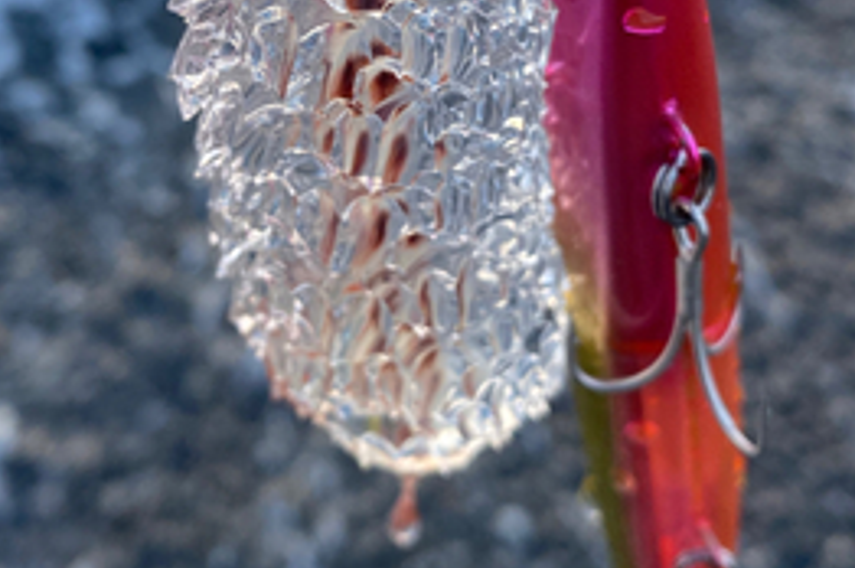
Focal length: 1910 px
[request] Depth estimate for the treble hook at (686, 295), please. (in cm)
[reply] ~19.6 cm
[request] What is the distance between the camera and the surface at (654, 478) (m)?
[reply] ~0.216 m
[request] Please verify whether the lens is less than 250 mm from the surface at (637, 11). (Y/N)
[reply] Y
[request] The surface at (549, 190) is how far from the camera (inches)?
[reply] ~7.6 in
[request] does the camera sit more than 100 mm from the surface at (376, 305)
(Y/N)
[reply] Y
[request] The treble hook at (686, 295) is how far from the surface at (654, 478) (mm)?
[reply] ~31 mm
